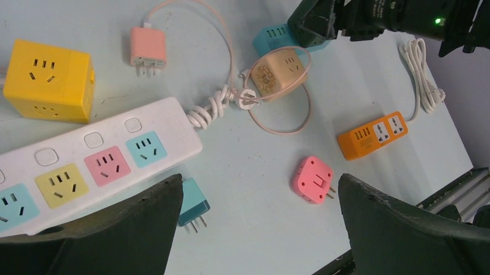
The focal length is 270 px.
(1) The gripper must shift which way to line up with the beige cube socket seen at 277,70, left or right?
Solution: Right
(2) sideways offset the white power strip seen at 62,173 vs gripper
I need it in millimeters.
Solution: Left: 193 millimeters
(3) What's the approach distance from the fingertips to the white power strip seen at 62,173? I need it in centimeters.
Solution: 6.4 centimeters
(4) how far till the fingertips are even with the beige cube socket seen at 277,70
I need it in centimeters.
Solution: 24.7 centimeters
